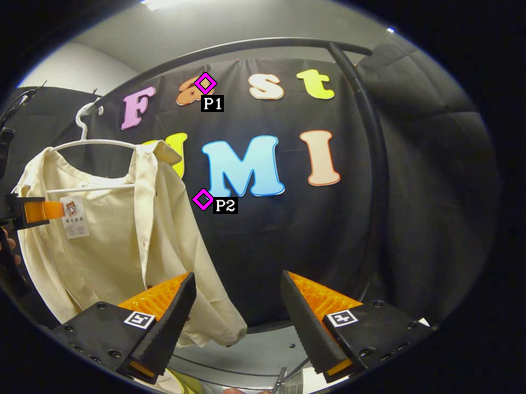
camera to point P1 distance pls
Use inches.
31.5

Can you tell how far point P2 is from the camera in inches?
33.2

